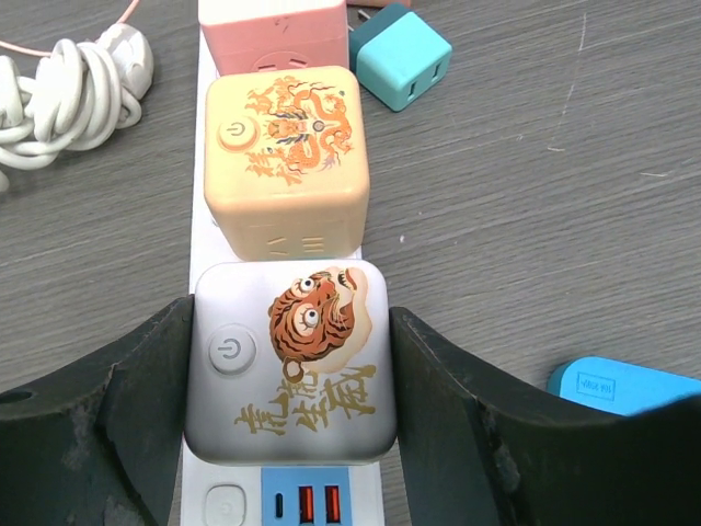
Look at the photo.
Is the gripper more to the left than the long white power strip is? Answer: No.
What's the straight-line gap from fingertip to the orange dragon cube? Answer: 2.0 inches.
How far forward, along the gripper's axis, is the blue adapter at column 400, row 54 from the tips of the jaws? Answer: 6.4 inches.
Compute the lateral displacement of the blue adapter at column 400, row 54 from the center of the fingertips. Answer: Right by 2.1 inches.
